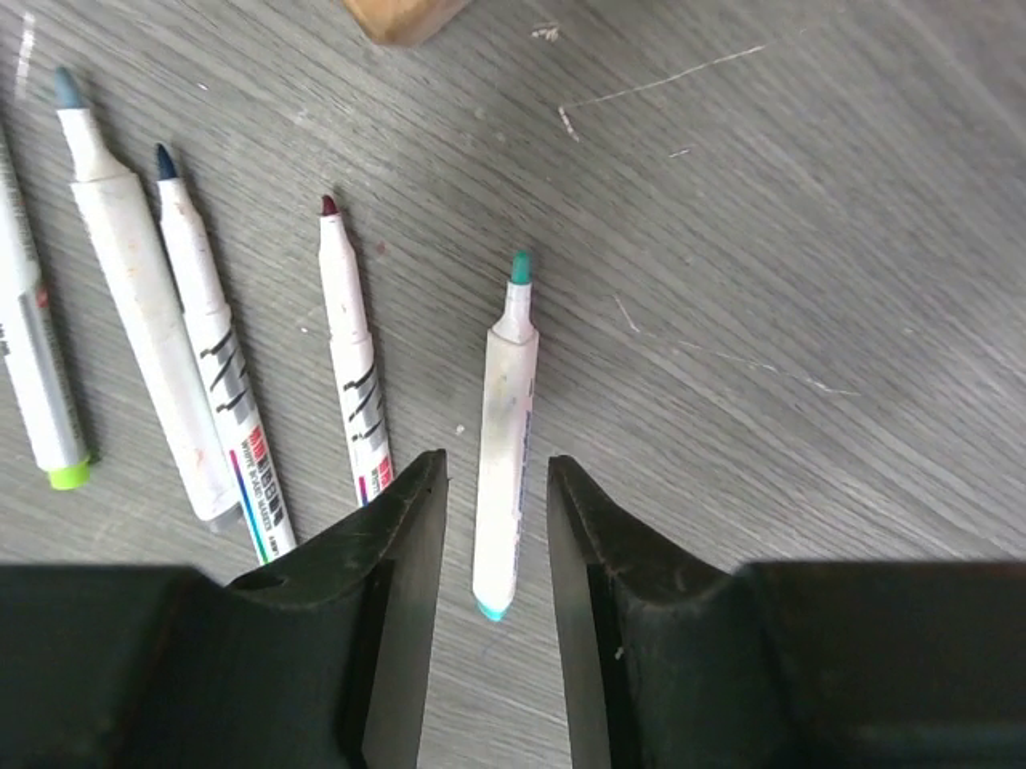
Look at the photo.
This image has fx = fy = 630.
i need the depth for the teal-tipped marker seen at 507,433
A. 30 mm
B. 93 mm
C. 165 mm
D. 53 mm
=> C. 165 mm
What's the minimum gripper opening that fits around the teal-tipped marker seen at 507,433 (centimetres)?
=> 1.2 cm
